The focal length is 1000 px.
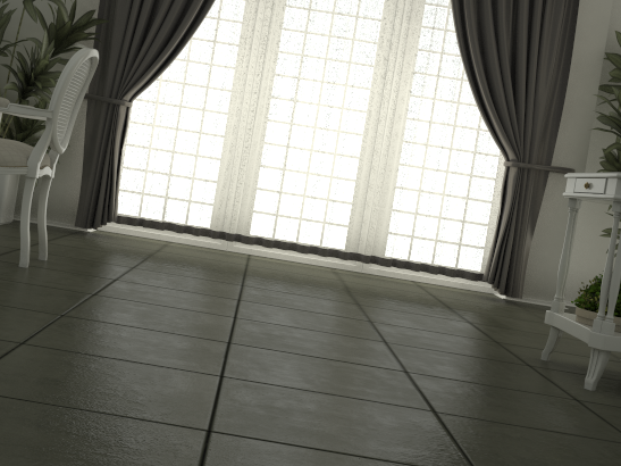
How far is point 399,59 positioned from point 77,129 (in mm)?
2317

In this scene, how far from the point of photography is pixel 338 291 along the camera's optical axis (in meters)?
5.81

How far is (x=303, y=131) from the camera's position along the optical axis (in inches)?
276

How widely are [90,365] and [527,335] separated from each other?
299cm

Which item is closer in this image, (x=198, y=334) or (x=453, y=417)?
(x=453, y=417)

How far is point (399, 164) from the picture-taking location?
7.03 m

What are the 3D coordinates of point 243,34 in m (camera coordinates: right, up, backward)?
(-0.47, 1.39, -6.99)

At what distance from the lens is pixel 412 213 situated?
7.07 m

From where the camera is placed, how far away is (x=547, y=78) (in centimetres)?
688

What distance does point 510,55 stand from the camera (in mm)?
6916

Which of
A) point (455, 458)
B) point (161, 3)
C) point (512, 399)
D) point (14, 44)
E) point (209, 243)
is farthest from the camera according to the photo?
point (209, 243)

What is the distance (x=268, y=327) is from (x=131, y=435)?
1859 millimetres

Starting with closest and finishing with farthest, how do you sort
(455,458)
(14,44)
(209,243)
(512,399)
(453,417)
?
(455,458) < (453,417) < (512,399) < (14,44) < (209,243)

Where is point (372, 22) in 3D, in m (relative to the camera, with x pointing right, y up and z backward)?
(0.44, 1.48, -7.02)

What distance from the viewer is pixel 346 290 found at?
595 cm

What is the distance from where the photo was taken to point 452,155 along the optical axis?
7091 mm

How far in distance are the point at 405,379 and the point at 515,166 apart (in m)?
3.71

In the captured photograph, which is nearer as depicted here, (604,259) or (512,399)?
(512,399)

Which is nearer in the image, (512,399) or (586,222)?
(512,399)

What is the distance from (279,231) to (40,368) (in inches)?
179

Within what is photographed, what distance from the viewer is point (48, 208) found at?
7.03m

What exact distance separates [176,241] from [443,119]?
2105 mm

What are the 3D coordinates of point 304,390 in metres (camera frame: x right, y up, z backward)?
(-0.02, -0.45, -2.90)
